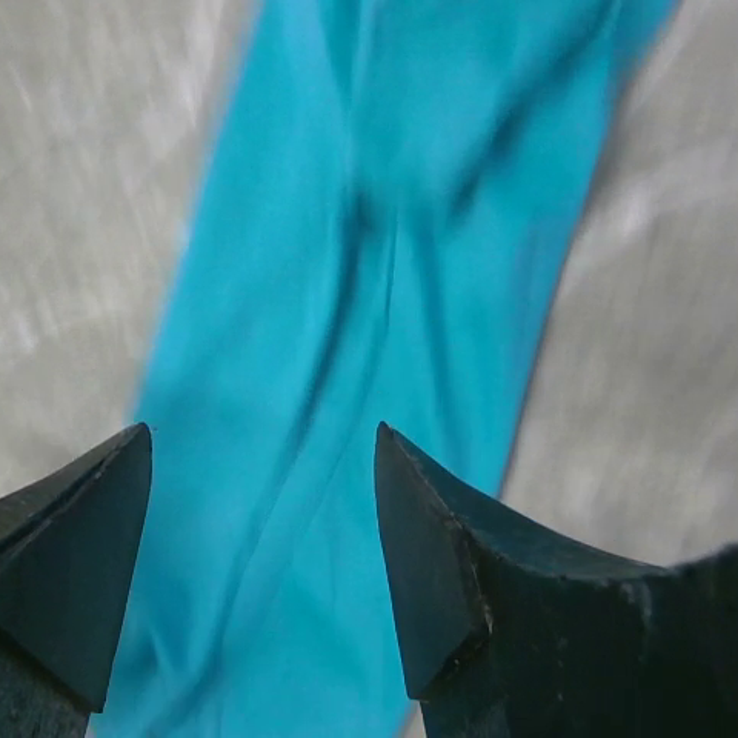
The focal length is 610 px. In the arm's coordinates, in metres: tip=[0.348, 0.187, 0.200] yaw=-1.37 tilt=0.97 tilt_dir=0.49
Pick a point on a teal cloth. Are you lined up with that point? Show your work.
Teal cloth: pixel (408, 152)
Going straight down, the gripper lands at: (407, 414)
Gap right in the image ~ 0.003 m
Gap up in the image ~ 0.132 m
Image right, in the arm's axes = (cos(yaw), sin(yaw)) = (cos(-1.37), sin(-1.37)) = (0.199, -0.980)
Image up, in the arm's axes = (-sin(yaw), cos(yaw)) = (0.980, 0.199)
Move = gap right * image right + gap up * image up = 0.003 * (0.199, -0.980) + 0.132 * (0.980, 0.199) = (0.130, 0.023) m
New position = tip + move = (0.348, 0.187) + (0.130, 0.023) = (0.478, 0.210) m
Length of the move = sqrt(0.130**2 + 0.023**2) = 0.132 m
Lined up (within 0.02 m)? 0.132 >= 0.02, so no
